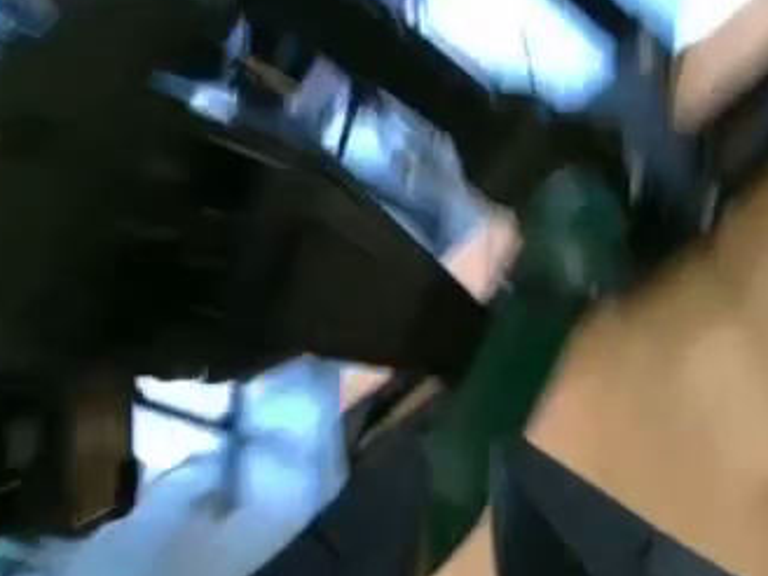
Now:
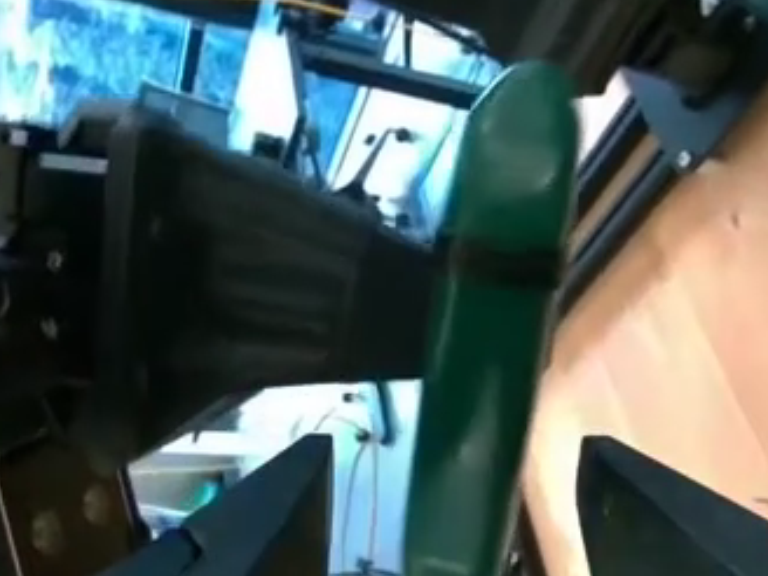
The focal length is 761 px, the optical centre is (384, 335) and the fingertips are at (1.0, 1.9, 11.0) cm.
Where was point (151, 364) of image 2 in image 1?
[271, 321]
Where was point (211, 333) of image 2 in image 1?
[305, 312]
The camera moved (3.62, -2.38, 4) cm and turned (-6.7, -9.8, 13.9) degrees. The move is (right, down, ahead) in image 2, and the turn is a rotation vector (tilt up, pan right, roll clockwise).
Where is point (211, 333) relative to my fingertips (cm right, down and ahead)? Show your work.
Same point in image 1: (305, 312)
Lens distortion: small
With the camera's turn undone = (305, 312) rotated by (6.7, 9.8, -13.9) degrees = (420, 227)
Shift in x = 420 − 211 = 209 px
Pixels from centre = 420 − 384 = 36 px
Depth = (focal length × move right − pixels from centre × move ahead) ÷ shift = (761 × 3.62 − 36 × 4) ÷ 209 = (2754.82 − 144) ÷ 209 = 2610.82 ÷ 209 = 12.5 cm
Right of the camera = (x − centre x) × depth ÷ focal length = (211 − 384) × 12.5 ÷ 761 = -2.8 cm
Down from the camera = (y − centre y) × depth ÷ focal length = (333 − 335) × 12.5 ÷ 761 = 0.0 cm
From the fingertips = (right, down, depth) − fingertips = (-2.8, 0.0, 12.5) − (1.0, 1.9, 11.0) = (-3.8, -1.9, 1.5) cm
Is that point where the fingertips would close? no
